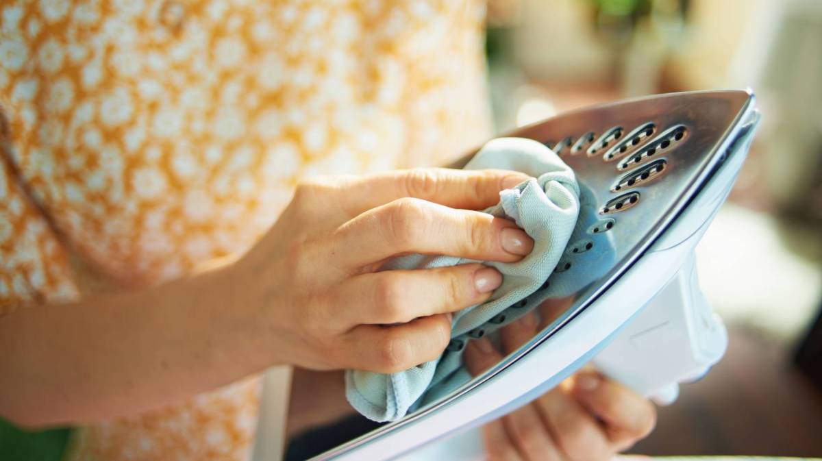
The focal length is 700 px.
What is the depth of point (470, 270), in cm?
33.5
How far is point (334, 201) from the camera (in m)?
0.359
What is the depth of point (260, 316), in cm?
37.8
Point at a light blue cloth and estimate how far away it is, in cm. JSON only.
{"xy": [518, 283], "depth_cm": 33.3}
